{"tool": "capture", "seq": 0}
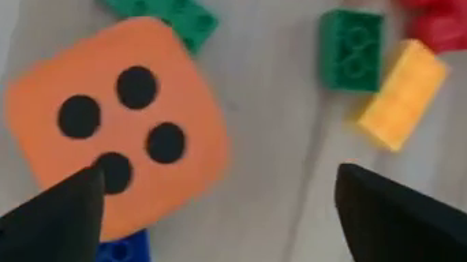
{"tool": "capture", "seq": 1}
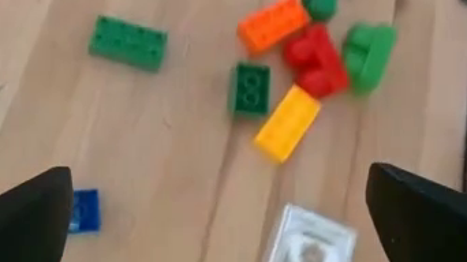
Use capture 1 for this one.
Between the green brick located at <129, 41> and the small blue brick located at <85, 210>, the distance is 0.146 metres.
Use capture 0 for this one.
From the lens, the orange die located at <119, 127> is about 0.171 metres away.
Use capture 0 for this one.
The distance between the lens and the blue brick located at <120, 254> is 0.235 metres.
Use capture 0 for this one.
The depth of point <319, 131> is 0.288 metres.
